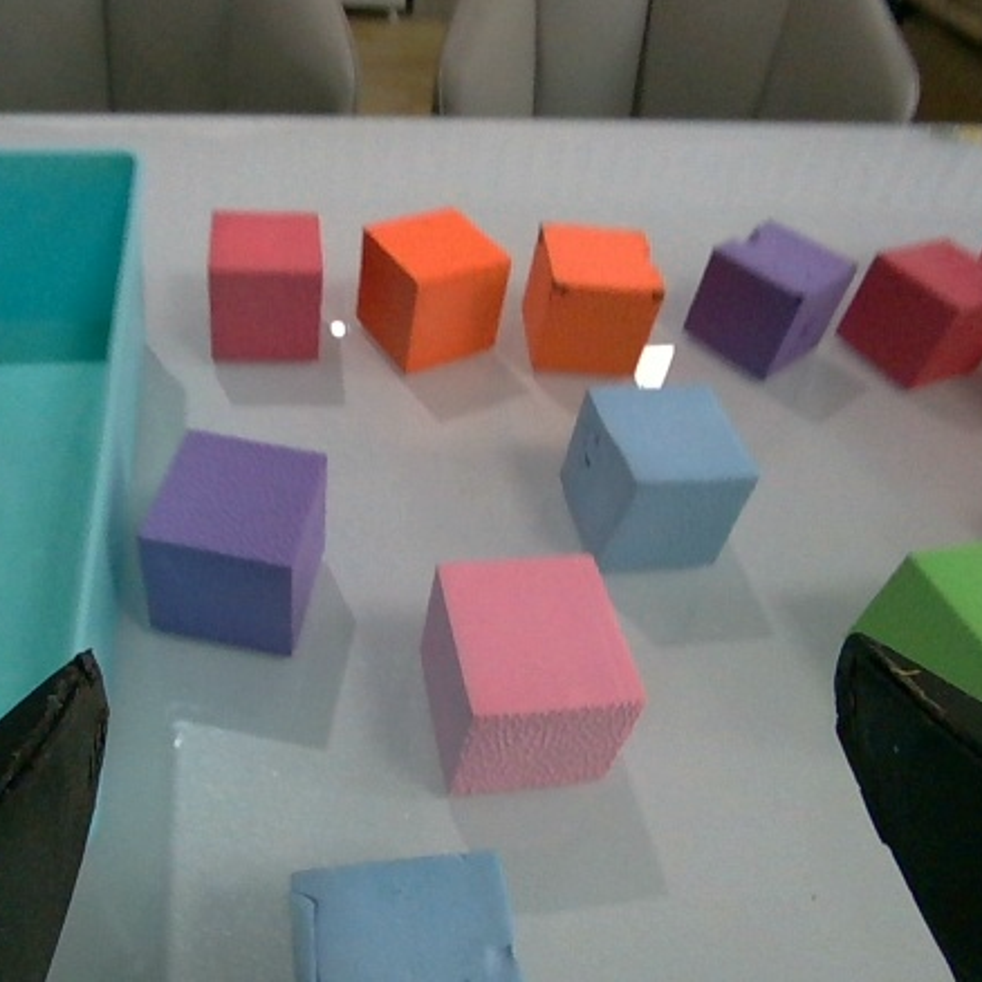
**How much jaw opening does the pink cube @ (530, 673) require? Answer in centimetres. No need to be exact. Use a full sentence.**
To fit around the pink cube @ (530, 673), the fingers should spread 8 centimetres.

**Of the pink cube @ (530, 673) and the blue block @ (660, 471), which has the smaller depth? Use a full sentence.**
Of the blue block @ (660, 471) and the pink cube @ (530, 673), the one nearer the lens is the pink cube.

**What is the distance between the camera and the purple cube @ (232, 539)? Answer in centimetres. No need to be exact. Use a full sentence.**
The estimated depth of the purple cube @ (232, 539) from the camera is 32 centimetres.

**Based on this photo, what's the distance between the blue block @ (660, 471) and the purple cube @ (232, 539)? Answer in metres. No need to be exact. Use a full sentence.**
The blue block @ (660, 471) and the purple cube @ (232, 539) are 0.18 metres apart.

